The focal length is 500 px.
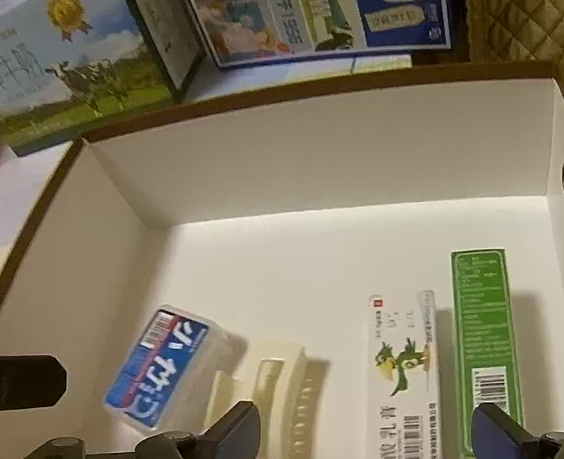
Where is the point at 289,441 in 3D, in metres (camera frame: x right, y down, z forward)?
(0.002, 0.122, 0.277)

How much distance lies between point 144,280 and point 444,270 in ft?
0.785

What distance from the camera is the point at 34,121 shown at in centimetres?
60.0

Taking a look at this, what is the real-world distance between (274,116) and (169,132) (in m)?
0.080

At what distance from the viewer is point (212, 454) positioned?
3.90 inches

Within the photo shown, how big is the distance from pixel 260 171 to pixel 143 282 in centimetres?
13.5

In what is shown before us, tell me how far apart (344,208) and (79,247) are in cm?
20.4

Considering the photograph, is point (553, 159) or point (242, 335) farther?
point (242, 335)

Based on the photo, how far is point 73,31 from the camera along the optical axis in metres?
0.496

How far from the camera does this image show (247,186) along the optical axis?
1.271ft

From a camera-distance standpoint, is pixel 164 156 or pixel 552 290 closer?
pixel 552 290

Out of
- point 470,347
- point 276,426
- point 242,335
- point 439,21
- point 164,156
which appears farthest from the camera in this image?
point 439,21

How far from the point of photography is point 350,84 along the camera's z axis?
0.997 feet

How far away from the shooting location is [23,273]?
0.308 m

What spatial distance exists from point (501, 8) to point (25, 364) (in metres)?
0.542

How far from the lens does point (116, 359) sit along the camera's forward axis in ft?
1.200

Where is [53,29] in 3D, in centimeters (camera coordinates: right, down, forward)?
(-25.8, -22.4, 49.5)

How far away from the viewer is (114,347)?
373 millimetres

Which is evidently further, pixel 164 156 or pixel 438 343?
pixel 164 156

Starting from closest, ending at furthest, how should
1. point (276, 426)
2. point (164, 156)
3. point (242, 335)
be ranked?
1. point (276, 426)
2. point (242, 335)
3. point (164, 156)

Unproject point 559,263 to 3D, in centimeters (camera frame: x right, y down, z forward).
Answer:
(18.2, 1.9, 30.0)

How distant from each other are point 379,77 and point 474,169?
9.8cm

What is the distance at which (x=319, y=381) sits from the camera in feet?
1.002
